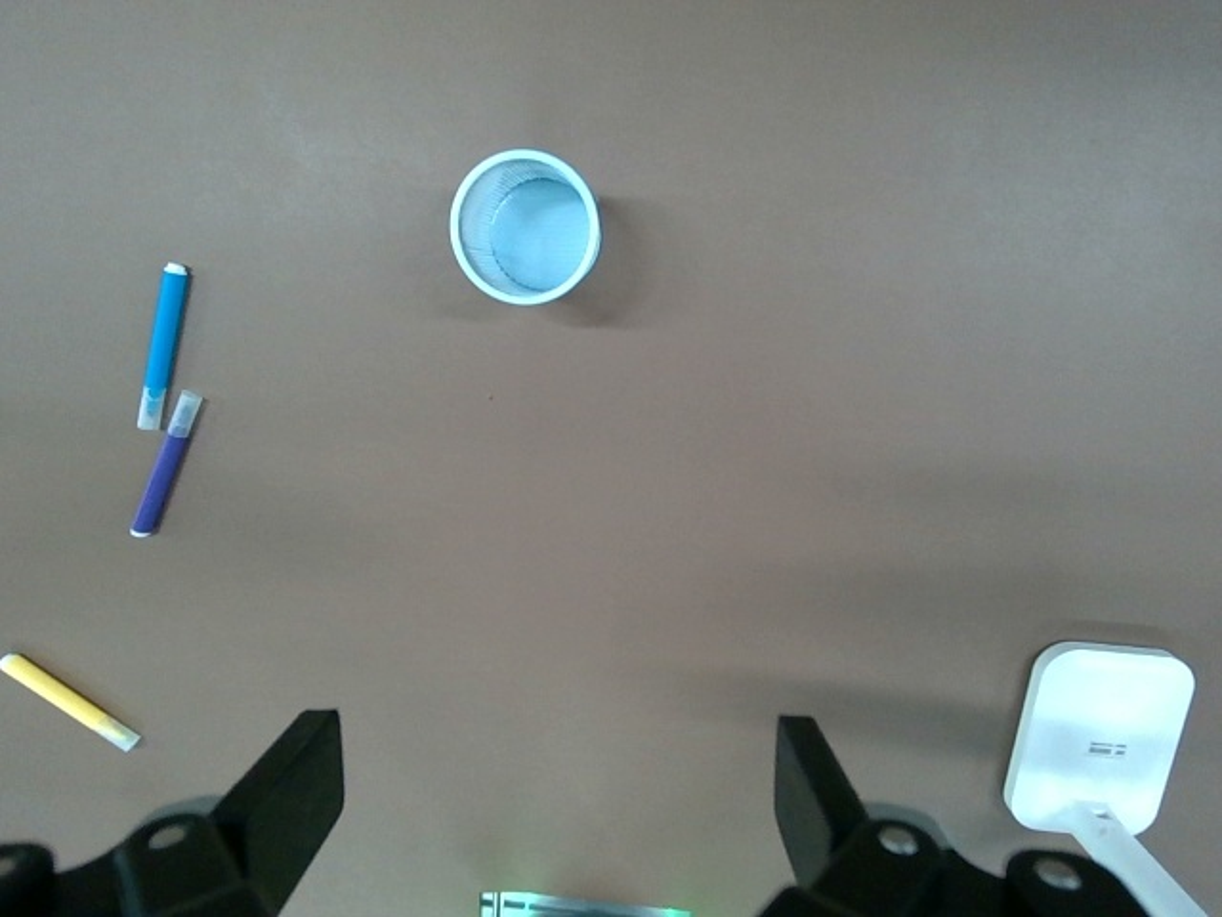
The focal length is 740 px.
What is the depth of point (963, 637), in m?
0.59
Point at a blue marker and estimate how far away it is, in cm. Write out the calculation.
Position in the image: (176, 276)
Endpoints: (147, 429), (178, 264)
Span in pixels = √((178 − 147)² + (429 − 264)²) = 168 px
Actual span ≈ 13.6 cm
Depth = focal length × actual span / span in pixels = 740 × 13.6 / 168 = 59.9 cm
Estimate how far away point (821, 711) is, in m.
0.62
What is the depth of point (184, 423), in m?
0.58
